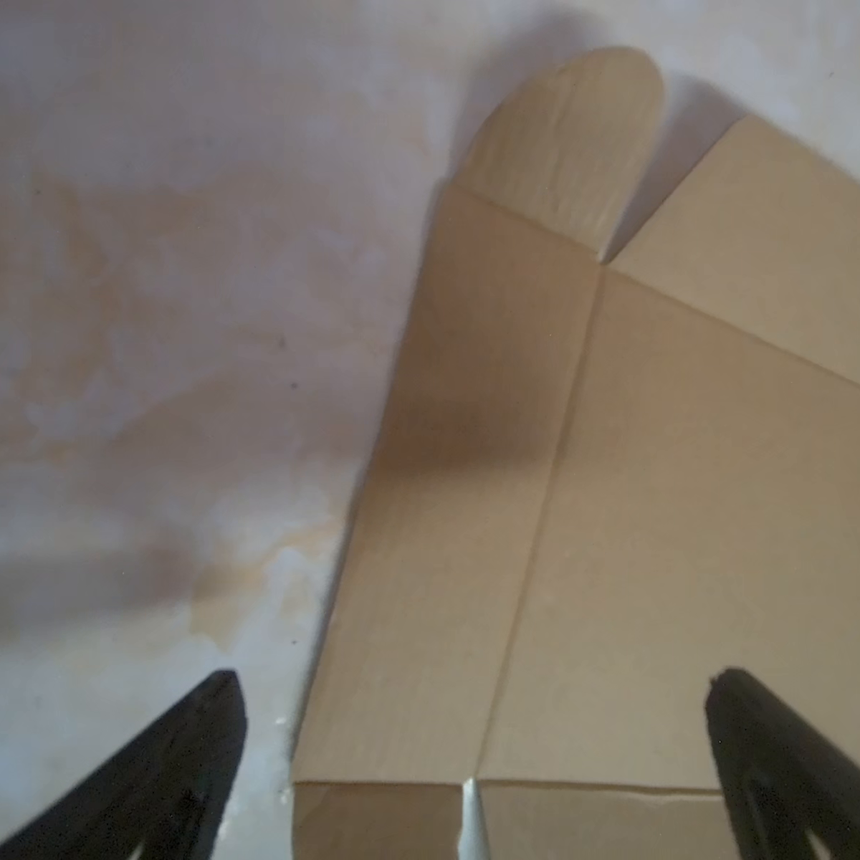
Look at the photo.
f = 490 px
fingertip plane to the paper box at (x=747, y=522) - 7 centimetres
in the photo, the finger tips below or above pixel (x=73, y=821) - Above
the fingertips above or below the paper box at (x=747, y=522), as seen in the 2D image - Below
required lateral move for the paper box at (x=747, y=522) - Right
